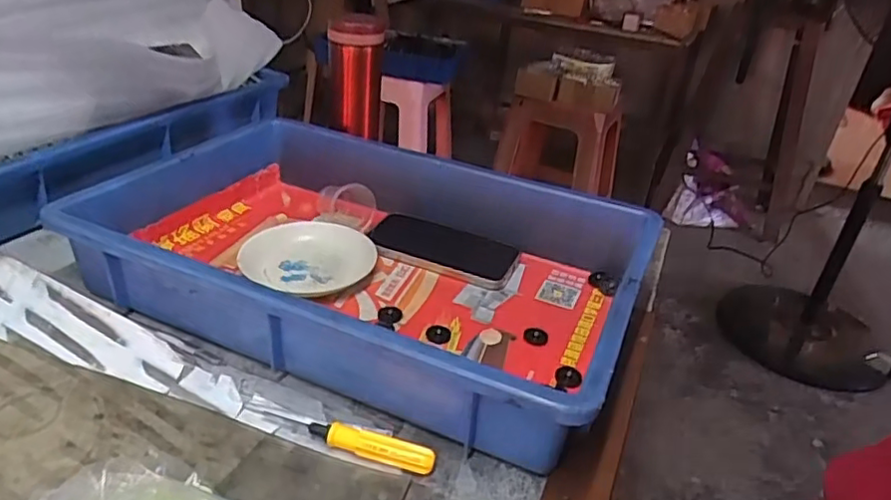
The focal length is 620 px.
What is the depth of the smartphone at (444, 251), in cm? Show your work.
Edges: (373, 227), (513, 272)
Actual span across the view ≈ 14.7 cm
Span in the image = √((513 − 373)² + (272 − 227)²) = 147 px
Distance from the camera = focal length × actual span ÷ span in the image = 620 × 14.7 ÷ 147 = 62.0 cm
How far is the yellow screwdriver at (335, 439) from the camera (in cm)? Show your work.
Edges: (250, 408), (436, 462)
Actual span across the view ≈ 12.5 cm
Span in the image = √((436 − 250)² + (462 − 408)²) = 194 px
Distance from the camera = focal length × actual span ÷ span in the image = 620 × 12.5 ÷ 194 = 39.9 cm
